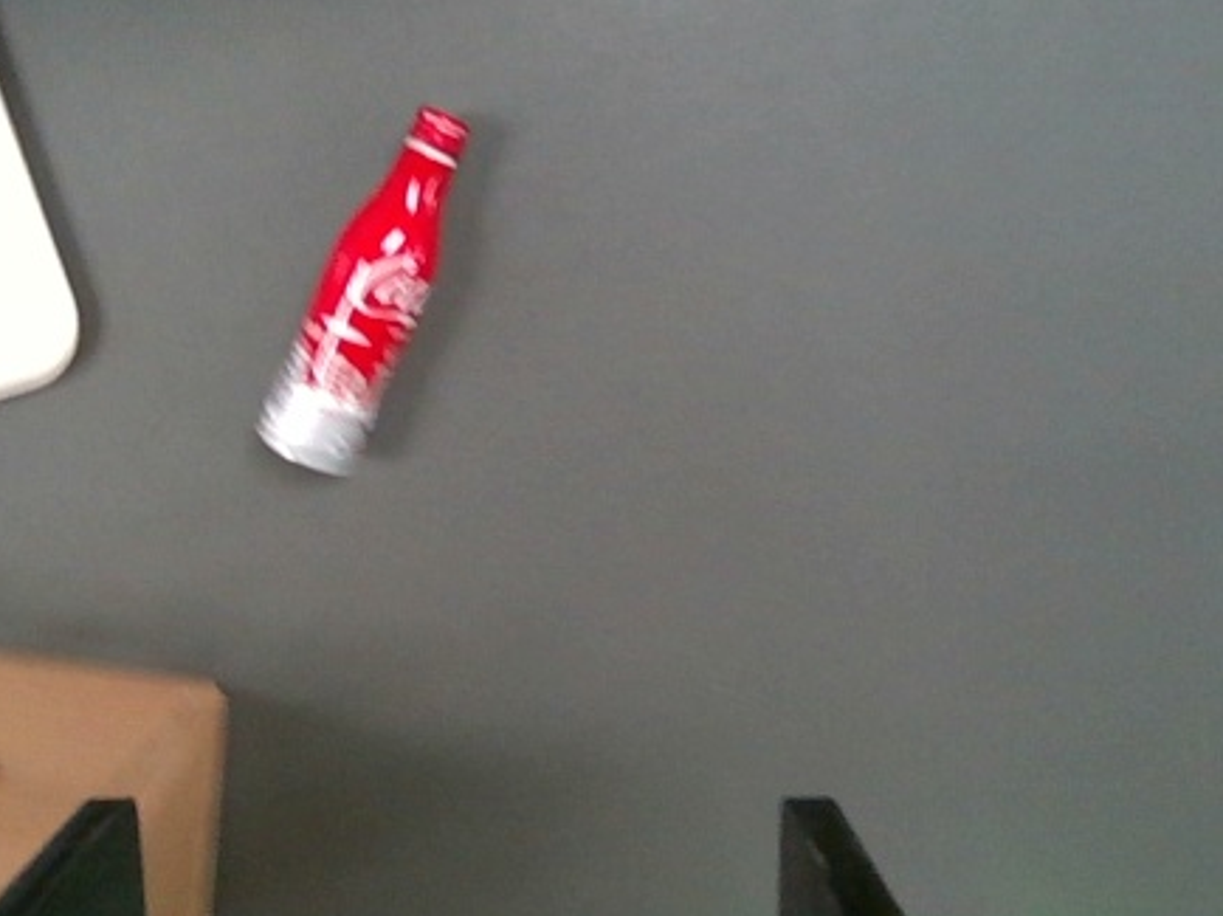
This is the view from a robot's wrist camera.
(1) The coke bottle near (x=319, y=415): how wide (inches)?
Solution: 2.0 in
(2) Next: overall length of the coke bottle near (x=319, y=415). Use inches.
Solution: 7.6 in
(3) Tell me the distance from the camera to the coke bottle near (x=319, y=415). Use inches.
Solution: 22.0 in
